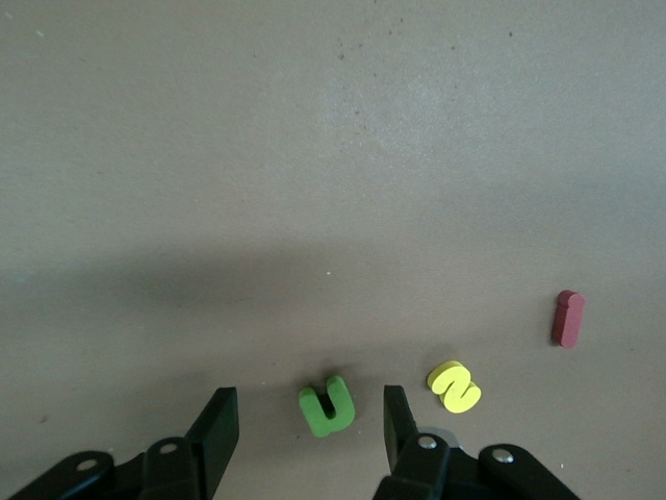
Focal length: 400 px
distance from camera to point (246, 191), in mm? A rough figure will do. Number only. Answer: 183
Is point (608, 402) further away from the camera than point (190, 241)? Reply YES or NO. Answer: YES
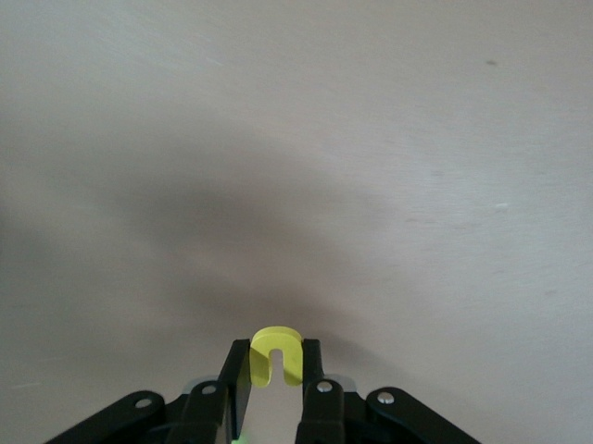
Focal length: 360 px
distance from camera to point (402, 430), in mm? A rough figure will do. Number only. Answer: 96
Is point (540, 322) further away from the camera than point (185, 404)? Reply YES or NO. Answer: YES
